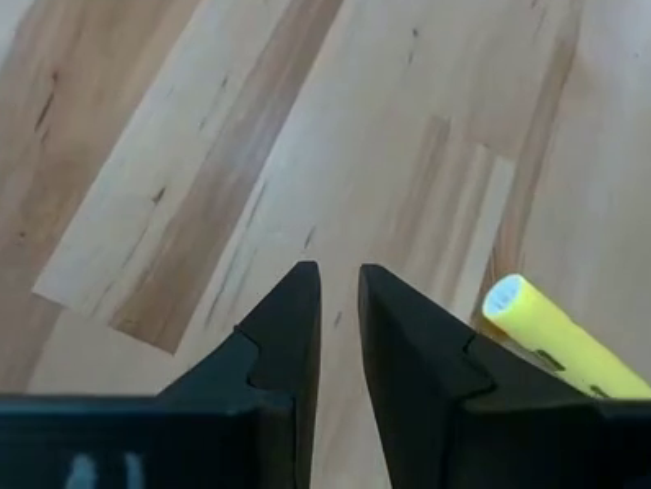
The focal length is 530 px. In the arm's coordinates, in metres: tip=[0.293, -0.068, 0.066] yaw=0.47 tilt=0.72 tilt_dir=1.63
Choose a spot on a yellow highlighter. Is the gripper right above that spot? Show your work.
Yellow highlighter: pixel (519, 309)
Spot straight below the gripper: (268, 316)
Offset right in the picture ≈ 0.079 m
Offset up in the picture ≈ 0.003 m
Picture right, in the arm's axes = (cos(yaw), sin(yaw)) = (cos(0.47), sin(0.47)) = (0.892, 0.453)
Picture up, in the arm's axes = (-sin(yaw), cos(yaw)) = (-0.453, 0.892)
Move = offset right × picture right + offset up × picture up = 0.079 × (0.892, 0.453) + 0.003 × (-0.453, 0.892) = (0.069, 0.038) m
Target = tip + move = (0.293, -0.068) + (0.069, 0.038) = (0.362, -0.030) m
Length of the move = √(0.069² + 0.038²) = 0.079 m
Lined up (within 0.02 m)? 0.079 ≥ 0.02, so no
